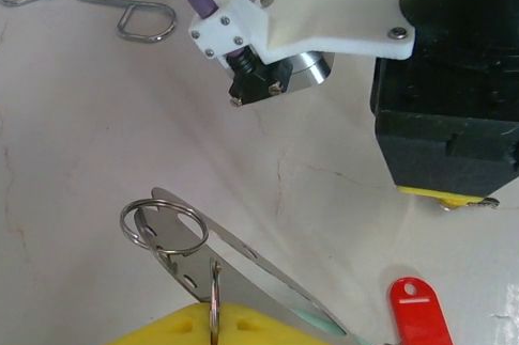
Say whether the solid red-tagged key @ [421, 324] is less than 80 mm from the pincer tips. No
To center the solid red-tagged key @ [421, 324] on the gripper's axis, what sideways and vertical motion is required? Right 98 mm, down 79 mm
